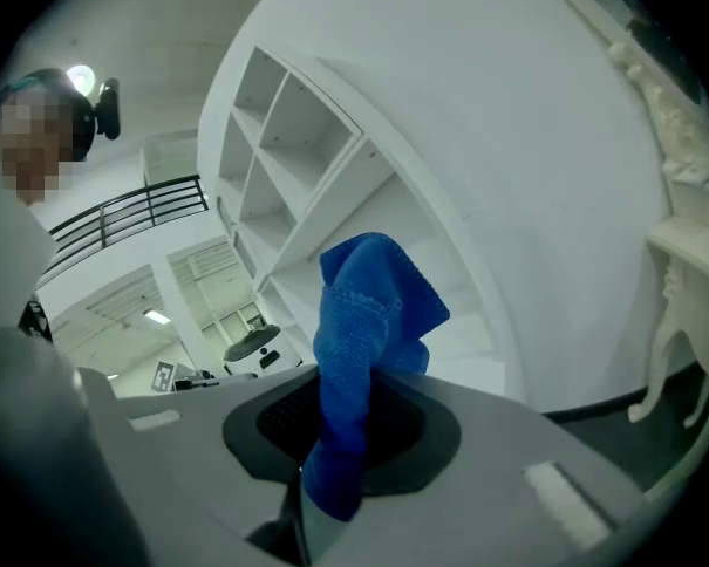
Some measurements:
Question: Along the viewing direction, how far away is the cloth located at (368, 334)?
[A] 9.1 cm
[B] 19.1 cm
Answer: [A] 9.1 cm

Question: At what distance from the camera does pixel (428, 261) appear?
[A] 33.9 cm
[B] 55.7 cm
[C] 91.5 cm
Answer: [B] 55.7 cm

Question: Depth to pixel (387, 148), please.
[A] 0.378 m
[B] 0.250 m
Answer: [B] 0.250 m

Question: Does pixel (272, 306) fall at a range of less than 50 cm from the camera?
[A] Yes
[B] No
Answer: [B] No

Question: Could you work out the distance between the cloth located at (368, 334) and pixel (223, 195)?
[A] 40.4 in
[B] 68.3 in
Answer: [A] 40.4 in

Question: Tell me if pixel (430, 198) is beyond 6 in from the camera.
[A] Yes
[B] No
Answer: [A] Yes

